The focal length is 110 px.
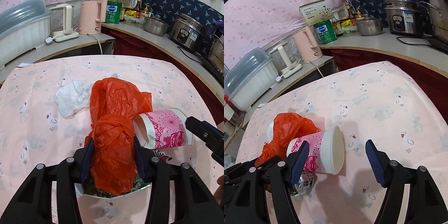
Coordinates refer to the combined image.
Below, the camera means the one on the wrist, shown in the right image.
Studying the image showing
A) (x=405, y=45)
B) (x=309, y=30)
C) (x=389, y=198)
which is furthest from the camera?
(x=309, y=30)

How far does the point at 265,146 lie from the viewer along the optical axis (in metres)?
0.151

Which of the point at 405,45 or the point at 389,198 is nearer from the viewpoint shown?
the point at 389,198

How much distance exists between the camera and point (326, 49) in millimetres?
655

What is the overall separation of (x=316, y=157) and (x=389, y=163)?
0.282 feet

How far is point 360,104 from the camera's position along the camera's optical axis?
0.223m

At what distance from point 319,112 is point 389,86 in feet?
0.591

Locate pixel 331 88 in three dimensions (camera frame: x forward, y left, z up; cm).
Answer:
(29.8, 1.2, 6.7)

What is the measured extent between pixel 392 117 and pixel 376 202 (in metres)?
0.147

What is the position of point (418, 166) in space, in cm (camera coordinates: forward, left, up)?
(10.6, -12.0, -7.8)

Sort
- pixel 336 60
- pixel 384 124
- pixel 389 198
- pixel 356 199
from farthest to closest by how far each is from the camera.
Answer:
pixel 336 60, pixel 384 124, pixel 356 199, pixel 389 198

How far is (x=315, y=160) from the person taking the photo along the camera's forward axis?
0.399 feet

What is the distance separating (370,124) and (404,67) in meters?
0.296

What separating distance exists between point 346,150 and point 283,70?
0.662 m

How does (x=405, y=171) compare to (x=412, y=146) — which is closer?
(x=405, y=171)

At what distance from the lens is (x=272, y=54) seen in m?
0.525

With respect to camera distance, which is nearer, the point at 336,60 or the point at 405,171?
the point at 405,171

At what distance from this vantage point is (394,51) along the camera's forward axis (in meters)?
0.289

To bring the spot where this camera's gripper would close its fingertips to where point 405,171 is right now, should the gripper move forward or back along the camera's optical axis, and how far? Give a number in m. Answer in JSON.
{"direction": "back", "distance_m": 0.064}

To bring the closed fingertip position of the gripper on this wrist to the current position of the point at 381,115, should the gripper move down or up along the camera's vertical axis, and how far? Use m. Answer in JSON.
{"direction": "up", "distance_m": 0.035}

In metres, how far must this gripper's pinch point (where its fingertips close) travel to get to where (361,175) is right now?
0.062

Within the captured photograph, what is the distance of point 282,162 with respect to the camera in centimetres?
7.2

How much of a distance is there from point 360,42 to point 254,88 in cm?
66.1

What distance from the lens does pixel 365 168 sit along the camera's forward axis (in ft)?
0.453

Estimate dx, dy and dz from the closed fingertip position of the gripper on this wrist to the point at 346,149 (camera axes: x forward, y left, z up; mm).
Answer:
(42, -15, -21)

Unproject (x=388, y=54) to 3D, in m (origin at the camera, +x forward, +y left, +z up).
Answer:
(0.316, -0.189, 0.210)

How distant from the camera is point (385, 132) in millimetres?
164
